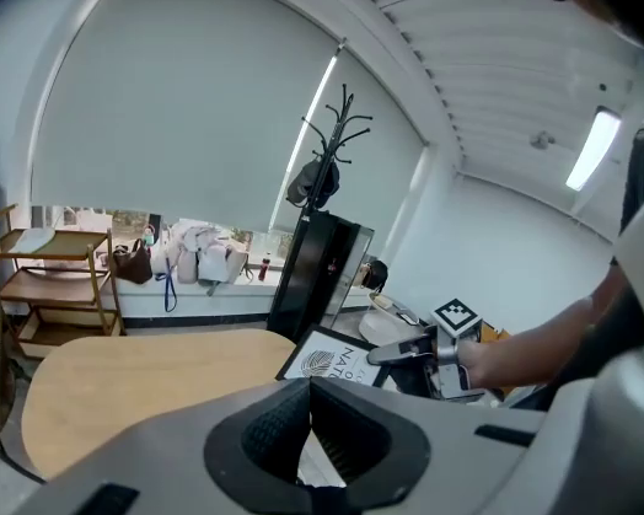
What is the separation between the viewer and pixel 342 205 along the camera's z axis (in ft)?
5.90

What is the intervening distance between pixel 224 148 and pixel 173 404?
4.392 feet

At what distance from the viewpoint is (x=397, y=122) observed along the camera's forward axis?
5.926 ft

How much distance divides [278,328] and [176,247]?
96.1 cm

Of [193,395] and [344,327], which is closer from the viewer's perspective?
[193,395]

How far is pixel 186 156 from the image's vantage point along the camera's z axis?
909mm

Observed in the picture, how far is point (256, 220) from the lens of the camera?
136.1 centimetres

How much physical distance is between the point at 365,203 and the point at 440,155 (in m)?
1.45

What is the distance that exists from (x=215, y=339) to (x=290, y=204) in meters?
1.17

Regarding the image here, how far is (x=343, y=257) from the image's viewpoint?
1068 millimetres

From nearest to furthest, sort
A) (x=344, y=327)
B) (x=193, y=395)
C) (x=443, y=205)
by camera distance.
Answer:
(x=193, y=395) → (x=344, y=327) → (x=443, y=205)

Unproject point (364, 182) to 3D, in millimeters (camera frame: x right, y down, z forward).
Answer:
(434, -768, 1854)

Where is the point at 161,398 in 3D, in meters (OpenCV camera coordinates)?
(-0.438, 0.377, 0.311)

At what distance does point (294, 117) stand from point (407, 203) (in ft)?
6.04

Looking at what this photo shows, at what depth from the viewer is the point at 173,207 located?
38.02 inches

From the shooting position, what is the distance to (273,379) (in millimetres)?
554

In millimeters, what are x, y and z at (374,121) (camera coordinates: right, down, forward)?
(518, -1332, 1616)

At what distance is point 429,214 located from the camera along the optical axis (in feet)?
8.58

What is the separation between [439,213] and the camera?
9.351ft

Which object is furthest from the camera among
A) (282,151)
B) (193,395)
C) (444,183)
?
(444,183)

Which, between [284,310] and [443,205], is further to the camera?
[443,205]

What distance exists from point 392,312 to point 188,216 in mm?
1849

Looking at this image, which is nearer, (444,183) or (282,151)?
(282,151)
